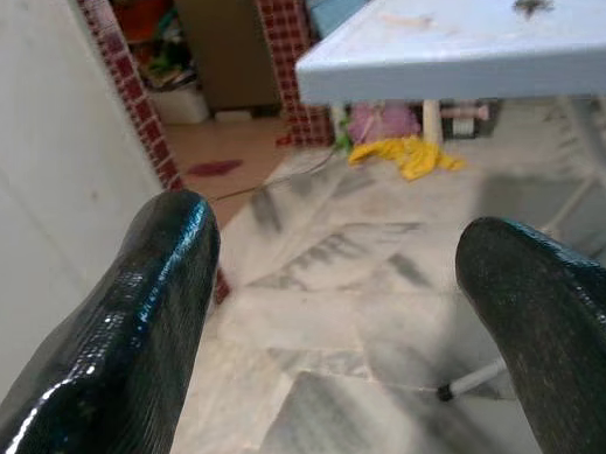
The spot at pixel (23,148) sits 833 mm from the camera.
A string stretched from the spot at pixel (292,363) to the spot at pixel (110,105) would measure 675 mm.
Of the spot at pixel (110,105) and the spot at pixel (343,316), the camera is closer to the spot at pixel (110,105).
